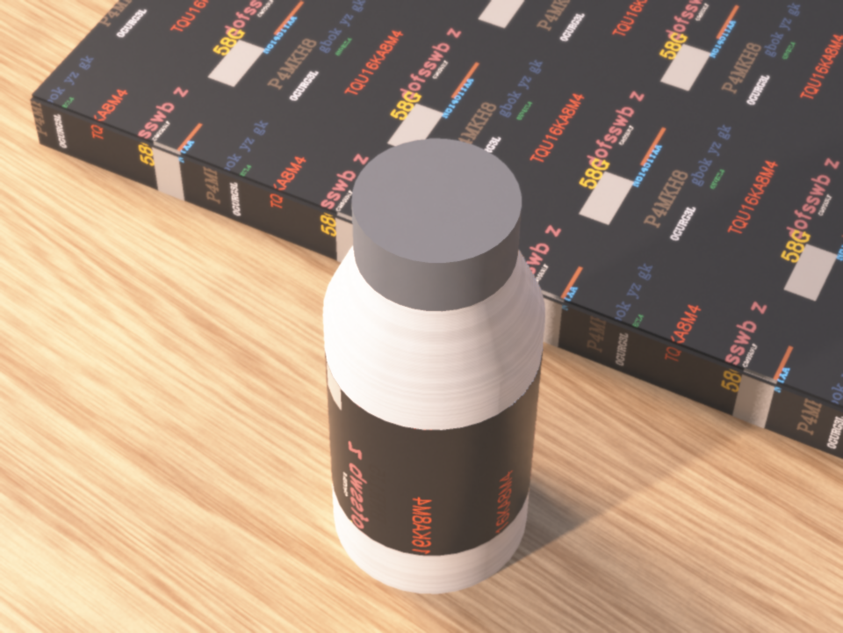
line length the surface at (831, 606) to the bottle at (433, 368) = 11.3 centimetres
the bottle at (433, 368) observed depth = 32.9 centimetres
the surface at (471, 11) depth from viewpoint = 47.6 centimetres
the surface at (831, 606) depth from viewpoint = 38.3 centimetres
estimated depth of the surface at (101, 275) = 44.0 centimetres
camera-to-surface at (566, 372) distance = 42.2 centimetres
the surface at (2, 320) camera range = 43.1 centimetres
